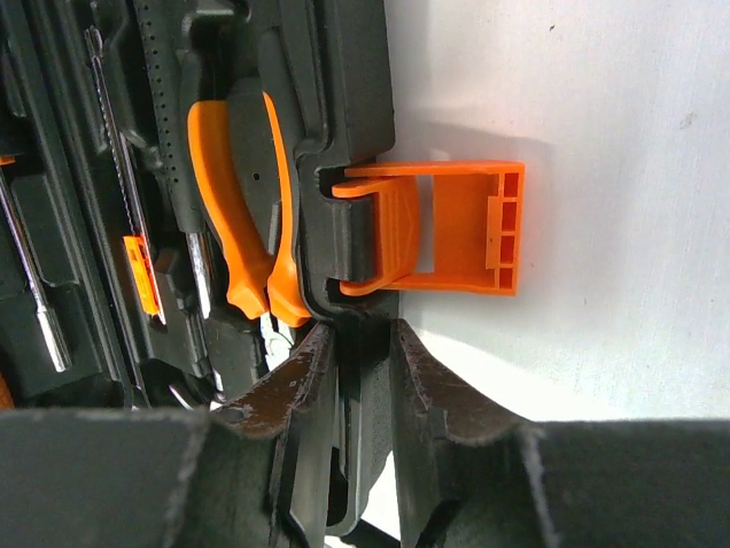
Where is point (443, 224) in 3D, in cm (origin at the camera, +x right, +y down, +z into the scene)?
(2.3, -1.4, 12.9)

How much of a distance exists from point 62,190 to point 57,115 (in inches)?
1.18

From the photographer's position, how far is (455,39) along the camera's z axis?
0.117 meters

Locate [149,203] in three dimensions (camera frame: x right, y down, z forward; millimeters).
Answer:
(-86, -28, 179)

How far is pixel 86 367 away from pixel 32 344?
0.091 feet

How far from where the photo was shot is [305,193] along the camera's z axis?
4.84 inches

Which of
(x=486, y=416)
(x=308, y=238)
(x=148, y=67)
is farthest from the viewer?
(x=148, y=67)

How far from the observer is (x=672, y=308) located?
108mm

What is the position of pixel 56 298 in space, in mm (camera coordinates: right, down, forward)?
(-151, 12, 219)

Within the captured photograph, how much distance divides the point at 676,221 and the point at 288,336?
0.116 metres

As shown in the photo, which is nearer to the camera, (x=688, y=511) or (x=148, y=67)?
(x=688, y=511)

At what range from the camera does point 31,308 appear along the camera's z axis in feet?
0.708

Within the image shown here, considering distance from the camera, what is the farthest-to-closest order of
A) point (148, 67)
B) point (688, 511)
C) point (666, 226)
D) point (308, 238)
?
point (148, 67)
point (308, 238)
point (666, 226)
point (688, 511)

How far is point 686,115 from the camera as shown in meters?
0.094

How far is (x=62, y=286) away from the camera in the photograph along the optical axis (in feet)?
0.715

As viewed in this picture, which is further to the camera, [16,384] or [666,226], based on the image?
[16,384]

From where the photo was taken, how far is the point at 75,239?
19.7 centimetres

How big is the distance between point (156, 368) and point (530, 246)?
18.3cm

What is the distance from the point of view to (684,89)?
0.093 m

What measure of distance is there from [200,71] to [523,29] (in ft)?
0.312

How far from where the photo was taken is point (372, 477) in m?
0.153

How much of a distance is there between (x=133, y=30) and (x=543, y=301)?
6.27 inches

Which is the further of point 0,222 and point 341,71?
point 0,222
